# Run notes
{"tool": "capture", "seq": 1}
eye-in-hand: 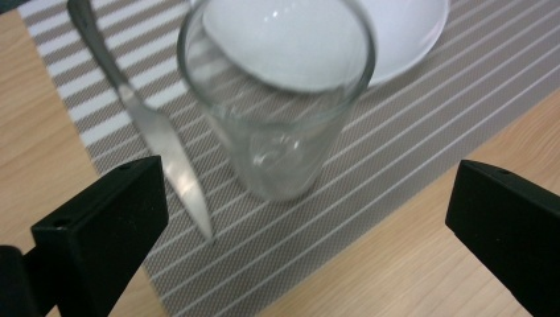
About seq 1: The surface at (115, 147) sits 194 mm from the camera.
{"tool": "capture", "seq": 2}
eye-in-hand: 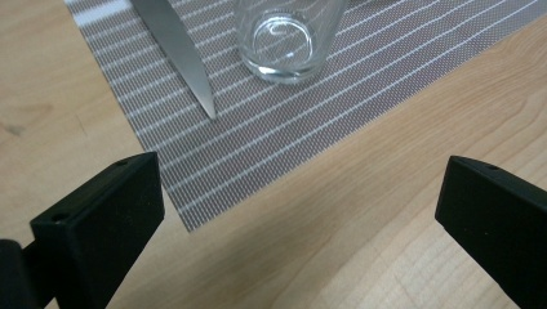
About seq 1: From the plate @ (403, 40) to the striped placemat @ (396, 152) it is 86 mm.
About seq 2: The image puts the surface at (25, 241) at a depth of 136 mm.
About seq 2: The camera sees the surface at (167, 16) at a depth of 183 mm.
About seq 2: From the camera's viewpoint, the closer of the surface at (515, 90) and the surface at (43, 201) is the surface at (43, 201).
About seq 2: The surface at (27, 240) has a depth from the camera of 136 mm.
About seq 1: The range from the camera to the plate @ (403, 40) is 211 mm.
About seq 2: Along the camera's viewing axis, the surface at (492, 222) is 71 mm out.
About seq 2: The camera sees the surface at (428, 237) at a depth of 148 mm.
